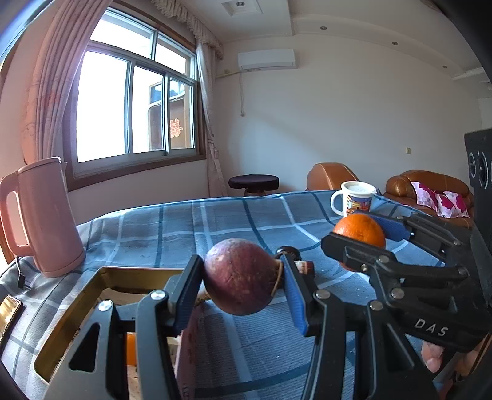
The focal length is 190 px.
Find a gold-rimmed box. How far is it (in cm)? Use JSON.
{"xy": [92, 283], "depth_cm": 17.8}
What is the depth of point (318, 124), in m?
2.13
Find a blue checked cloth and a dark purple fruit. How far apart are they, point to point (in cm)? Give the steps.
Blue checked cloth: at (215, 221), depth ≈ 41.8 cm
Dark purple fruit: at (240, 277), depth ≈ 9.5 cm
Difference across the image ≈ 5.7 cm
Depth difference = 41.8 - 9.5 = 32.3 cm
Distance = √(difference across the image² + depth difference²) = √(5.7² + 32.3²) = 32.8 cm
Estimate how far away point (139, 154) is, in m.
1.35
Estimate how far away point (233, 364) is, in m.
0.13
